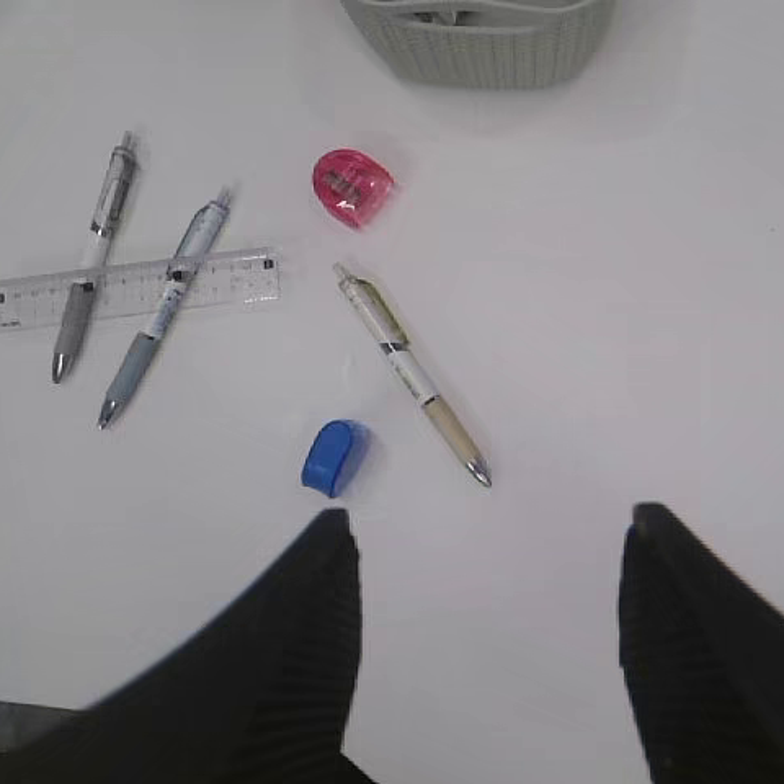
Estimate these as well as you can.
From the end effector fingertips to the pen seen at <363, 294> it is 13 in.
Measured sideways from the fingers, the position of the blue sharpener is 3 in to the left.
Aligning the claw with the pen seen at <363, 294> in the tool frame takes 2 in to the left and 3 in down.
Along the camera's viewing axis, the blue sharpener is 16 in out.
